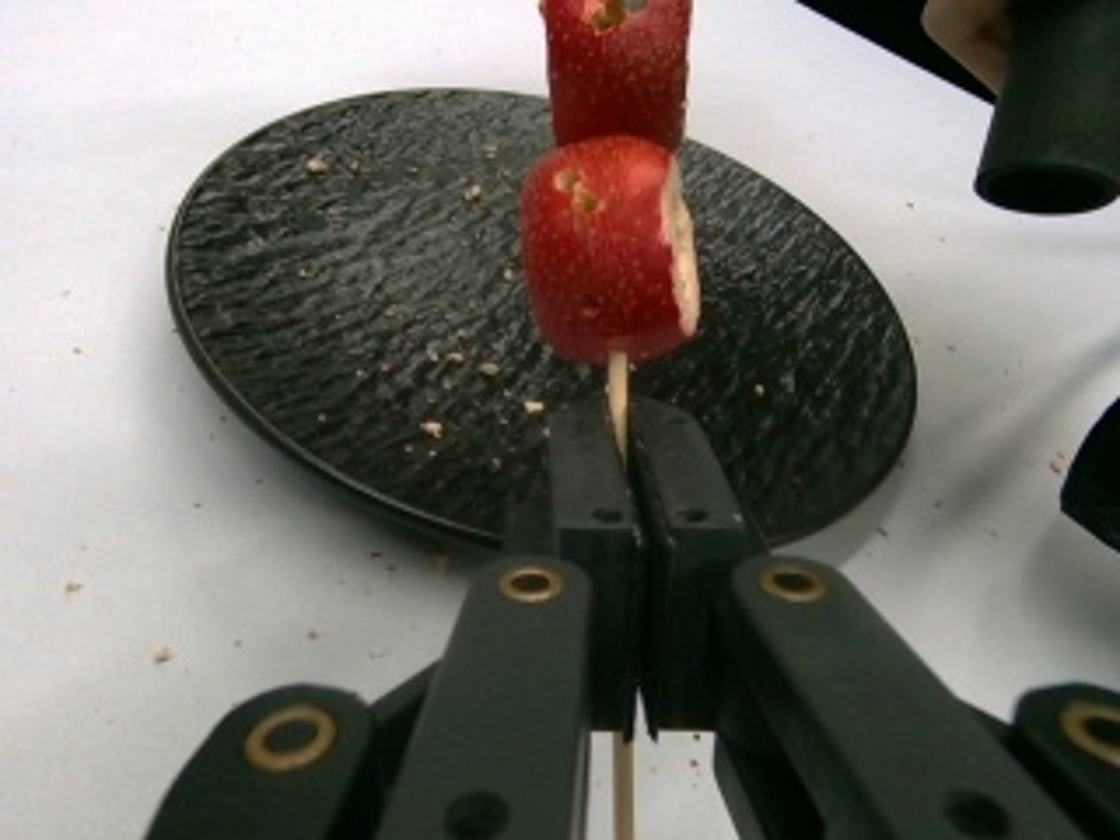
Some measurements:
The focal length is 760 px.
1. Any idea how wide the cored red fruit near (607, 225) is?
It measures about 0.020 m.
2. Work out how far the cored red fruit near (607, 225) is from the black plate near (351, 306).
I'd say 0.129 m.
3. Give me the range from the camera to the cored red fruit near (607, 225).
Somewhere near 0.088 m.
